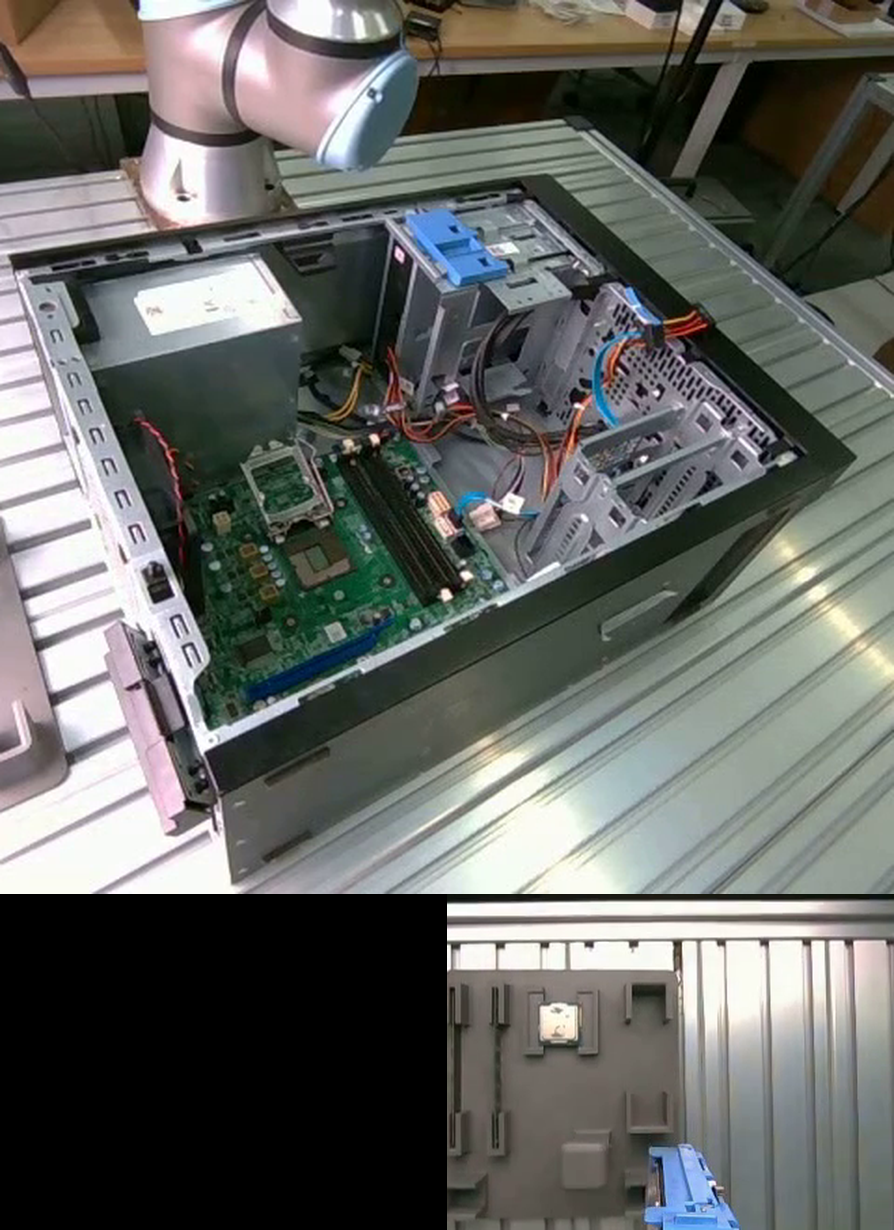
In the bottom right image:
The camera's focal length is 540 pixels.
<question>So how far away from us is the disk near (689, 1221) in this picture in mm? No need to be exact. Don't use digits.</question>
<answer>One hundred thirty-six millimetres</answer>
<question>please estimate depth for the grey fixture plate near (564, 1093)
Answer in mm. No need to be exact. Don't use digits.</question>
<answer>Four hundred sixty-eight millimetres</answer>
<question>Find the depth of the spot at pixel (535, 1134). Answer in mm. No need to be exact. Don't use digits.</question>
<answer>Four hundred sixty-seven millimetres</answer>
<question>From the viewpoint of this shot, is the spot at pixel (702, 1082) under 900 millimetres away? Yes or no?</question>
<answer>Yes</answer>
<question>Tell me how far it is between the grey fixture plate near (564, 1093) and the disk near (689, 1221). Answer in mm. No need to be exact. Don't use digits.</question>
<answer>Three hundred forty-seven millimetres</answer>
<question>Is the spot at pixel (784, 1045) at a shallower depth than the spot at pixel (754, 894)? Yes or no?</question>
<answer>Yes</answer>
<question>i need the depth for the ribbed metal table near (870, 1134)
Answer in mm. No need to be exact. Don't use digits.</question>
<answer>Four hundred ninety-eight millimetres</answer>
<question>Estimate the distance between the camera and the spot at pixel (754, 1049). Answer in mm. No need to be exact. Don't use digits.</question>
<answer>Four hundred ninety millimetres</answer>
